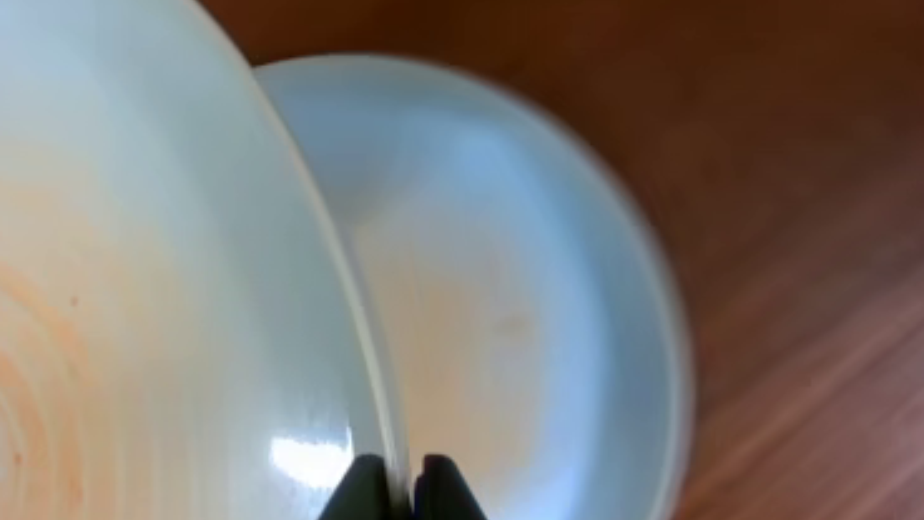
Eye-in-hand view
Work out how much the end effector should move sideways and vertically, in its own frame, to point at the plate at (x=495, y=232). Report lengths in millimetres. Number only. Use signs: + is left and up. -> (-27, -42)
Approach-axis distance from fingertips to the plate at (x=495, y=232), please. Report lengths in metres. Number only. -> 0.148
